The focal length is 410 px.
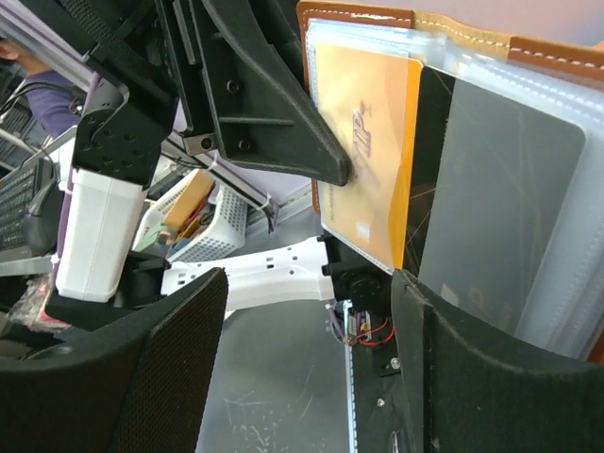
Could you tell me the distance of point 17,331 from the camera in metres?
3.398

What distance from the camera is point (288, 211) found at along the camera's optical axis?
0.829 metres

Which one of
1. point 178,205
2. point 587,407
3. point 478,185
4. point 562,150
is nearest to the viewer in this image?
point 587,407

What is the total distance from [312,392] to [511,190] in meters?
0.529

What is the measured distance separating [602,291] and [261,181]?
74.9 cm

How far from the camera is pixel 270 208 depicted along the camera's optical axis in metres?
0.851

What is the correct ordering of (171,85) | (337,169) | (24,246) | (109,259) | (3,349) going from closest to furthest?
(337,169), (171,85), (109,259), (24,246), (3,349)

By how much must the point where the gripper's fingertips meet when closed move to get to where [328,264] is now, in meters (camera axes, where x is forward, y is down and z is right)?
(0.303, 0.024, 0.028)

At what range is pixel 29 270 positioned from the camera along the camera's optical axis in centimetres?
58.9

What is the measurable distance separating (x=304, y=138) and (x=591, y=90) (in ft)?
0.361

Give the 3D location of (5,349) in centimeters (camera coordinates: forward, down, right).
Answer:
(372.0, 108.7, -261.5)

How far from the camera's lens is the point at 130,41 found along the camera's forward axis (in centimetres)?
25.7

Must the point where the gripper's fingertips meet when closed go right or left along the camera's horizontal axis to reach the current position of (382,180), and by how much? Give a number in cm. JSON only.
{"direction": "right", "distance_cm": 2.8}

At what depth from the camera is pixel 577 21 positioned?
1.741ft

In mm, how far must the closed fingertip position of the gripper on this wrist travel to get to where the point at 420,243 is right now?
44

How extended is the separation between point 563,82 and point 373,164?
0.075 metres

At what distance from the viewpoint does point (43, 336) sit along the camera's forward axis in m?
3.450

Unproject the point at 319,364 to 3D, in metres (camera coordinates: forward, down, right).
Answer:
(0.592, 0.201, 0.026)

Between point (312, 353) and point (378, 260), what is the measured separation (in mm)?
465

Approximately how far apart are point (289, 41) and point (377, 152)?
75 mm

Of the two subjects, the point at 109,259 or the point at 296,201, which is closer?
the point at 109,259

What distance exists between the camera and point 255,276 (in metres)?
0.459

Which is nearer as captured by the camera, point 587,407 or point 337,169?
point 587,407

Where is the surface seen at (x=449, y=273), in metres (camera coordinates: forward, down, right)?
(0.141, 0.017, 0.053)

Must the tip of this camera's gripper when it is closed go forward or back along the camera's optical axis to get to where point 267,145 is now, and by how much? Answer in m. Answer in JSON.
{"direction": "forward", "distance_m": 0.056}

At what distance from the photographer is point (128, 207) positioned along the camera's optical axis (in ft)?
1.143

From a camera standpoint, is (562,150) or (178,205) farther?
(178,205)
